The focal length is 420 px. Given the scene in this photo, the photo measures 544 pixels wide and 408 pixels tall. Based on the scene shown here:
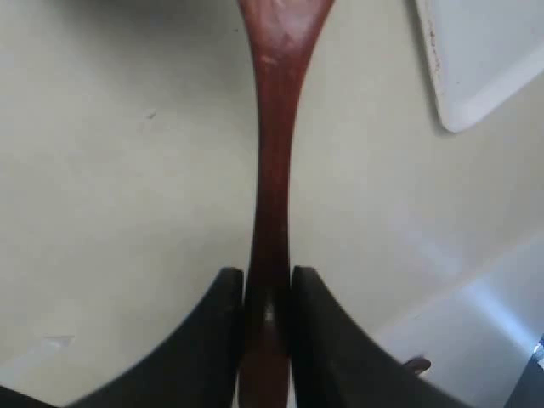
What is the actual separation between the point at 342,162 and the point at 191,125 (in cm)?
11.9

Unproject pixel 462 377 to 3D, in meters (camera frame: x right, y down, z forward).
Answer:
(0.406, 0.406, 0.896)

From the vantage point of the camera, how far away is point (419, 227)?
40.7cm

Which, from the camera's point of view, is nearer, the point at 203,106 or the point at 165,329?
the point at 203,106

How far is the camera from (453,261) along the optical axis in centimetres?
49.4

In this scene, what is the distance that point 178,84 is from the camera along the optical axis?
0.207 m

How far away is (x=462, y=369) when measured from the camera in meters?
0.848

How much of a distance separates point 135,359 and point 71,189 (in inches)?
7.04

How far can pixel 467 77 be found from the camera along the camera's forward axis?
0.299 meters

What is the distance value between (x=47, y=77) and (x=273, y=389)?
154 mm

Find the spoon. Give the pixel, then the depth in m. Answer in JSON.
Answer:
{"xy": [274, 170], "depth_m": 0.098}

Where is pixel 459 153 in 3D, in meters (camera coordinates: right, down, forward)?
(0.160, -0.028, 0.358)

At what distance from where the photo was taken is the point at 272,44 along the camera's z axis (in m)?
0.091

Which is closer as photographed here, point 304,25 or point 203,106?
point 304,25

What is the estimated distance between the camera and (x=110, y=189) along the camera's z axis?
0.745ft

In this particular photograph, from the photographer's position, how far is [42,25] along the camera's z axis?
167 mm

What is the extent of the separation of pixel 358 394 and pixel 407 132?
0.272m

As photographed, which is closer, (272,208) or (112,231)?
(272,208)
